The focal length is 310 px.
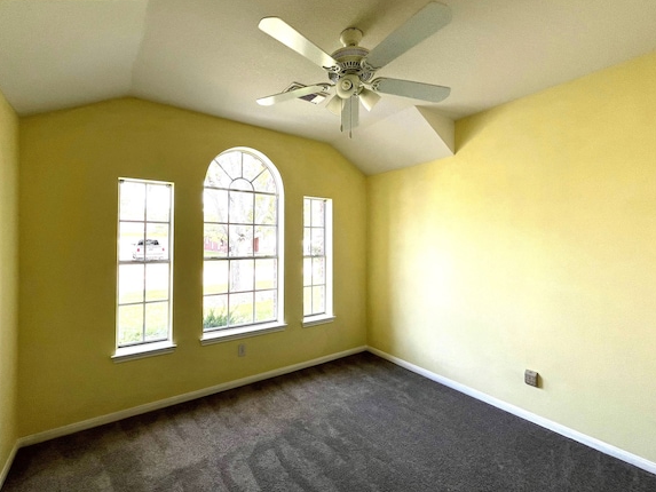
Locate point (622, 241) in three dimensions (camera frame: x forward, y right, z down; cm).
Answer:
(227, 205, -3)

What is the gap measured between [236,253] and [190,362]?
1.14 metres

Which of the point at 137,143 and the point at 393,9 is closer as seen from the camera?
the point at 393,9

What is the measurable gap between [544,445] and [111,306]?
3.54 m

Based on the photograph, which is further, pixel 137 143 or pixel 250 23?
pixel 137 143

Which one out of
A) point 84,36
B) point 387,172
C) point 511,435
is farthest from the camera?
point 387,172

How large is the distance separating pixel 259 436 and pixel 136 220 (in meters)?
2.09

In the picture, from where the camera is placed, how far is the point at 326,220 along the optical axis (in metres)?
4.06

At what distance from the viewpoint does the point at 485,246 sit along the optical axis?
121 inches

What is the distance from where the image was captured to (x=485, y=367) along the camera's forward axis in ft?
10.0

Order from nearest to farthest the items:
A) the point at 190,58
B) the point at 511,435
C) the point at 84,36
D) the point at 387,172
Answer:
the point at 84,36
the point at 190,58
the point at 511,435
the point at 387,172

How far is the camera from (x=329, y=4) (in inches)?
61.8

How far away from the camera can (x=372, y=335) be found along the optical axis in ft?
14.0

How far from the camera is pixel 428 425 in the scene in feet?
8.64

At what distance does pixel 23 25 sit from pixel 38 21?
0.25 feet

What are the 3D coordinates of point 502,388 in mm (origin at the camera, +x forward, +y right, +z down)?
(2928, 1568, 1289)

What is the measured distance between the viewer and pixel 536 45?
6.59 ft

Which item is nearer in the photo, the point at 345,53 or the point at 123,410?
the point at 345,53

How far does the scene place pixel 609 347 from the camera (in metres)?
2.34

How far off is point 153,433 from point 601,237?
12.1 feet

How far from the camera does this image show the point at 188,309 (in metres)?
2.88

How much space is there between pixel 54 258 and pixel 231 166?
1.73 m

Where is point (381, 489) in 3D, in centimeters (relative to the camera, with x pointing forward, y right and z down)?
(194, 32, 148)
